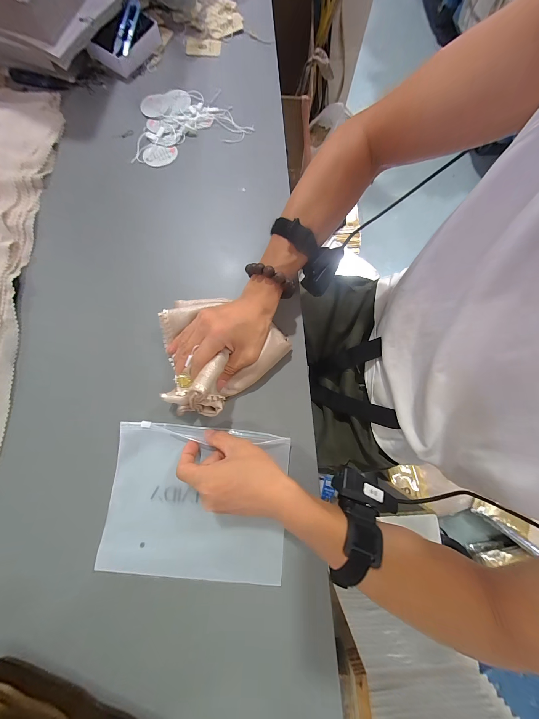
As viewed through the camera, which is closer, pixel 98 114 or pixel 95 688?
pixel 95 688

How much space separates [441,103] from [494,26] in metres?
0.046

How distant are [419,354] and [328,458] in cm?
24.2

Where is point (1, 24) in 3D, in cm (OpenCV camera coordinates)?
(-41.3, -51.5, 37.8)

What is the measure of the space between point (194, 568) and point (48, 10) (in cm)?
79.8

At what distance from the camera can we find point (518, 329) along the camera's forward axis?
0.715 feet

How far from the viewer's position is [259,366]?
12.99 inches

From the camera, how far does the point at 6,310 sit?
1.152ft

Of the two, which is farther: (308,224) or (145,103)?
(145,103)

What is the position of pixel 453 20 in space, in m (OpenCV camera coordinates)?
(0.975, -1.794, 1.298)

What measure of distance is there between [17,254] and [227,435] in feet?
1.383

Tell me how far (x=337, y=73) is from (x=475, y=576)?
1575 millimetres

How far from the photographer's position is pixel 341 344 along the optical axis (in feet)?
1.519

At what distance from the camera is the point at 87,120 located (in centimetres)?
42.9

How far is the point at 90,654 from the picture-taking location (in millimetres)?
298

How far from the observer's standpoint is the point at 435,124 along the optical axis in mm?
228

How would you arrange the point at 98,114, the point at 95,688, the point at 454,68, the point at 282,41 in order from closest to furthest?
the point at 454,68
the point at 95,688
the point at 98,114
the point at 282,41

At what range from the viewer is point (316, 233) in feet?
1.044

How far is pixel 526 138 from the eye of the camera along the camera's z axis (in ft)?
0.589

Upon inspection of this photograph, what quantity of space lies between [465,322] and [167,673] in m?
0.539

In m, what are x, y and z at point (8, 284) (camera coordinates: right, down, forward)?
(-0.379, -0.109, 0.356)

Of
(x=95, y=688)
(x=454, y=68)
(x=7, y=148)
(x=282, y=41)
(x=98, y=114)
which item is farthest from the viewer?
(x=282, y=41)
